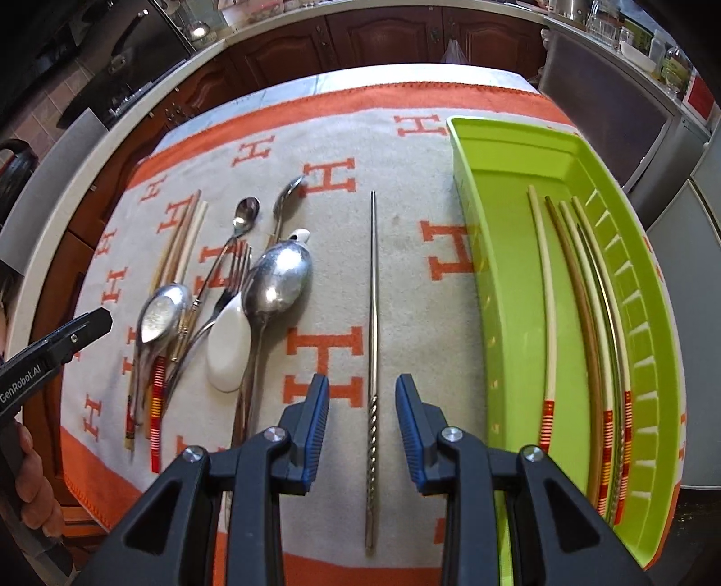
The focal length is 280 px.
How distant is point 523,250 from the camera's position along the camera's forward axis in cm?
15.3

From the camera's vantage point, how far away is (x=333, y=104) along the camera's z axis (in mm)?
258

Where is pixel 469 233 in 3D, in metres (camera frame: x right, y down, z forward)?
(0.068, -0.048, 0.163)

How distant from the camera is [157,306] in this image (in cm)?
16.1

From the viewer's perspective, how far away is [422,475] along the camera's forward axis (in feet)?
0.227

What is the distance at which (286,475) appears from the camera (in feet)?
0.223

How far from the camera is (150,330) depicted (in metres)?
0.151

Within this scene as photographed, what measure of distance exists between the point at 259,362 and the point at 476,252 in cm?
14.2

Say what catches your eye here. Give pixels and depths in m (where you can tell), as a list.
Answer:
- fork (227,298)
- slotted green plastic tray (499,279)
- thin steel chopstick (372,288): 0.162 m
- white ceramic spoon (230,351): 0.147 m
- cream cloth (404,279): 0.162 m

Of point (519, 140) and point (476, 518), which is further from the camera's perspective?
point (519, 140)

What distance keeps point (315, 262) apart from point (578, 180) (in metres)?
0.216

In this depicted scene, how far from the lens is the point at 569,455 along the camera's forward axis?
0.344 feet

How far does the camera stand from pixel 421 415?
0.091 m

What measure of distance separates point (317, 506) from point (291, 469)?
7.8 centimetres

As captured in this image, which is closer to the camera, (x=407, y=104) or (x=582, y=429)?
(x=582, y=429)

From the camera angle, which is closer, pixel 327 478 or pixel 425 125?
pixel 327 478

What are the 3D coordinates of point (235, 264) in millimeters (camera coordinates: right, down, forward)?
(-93, -33, 187)
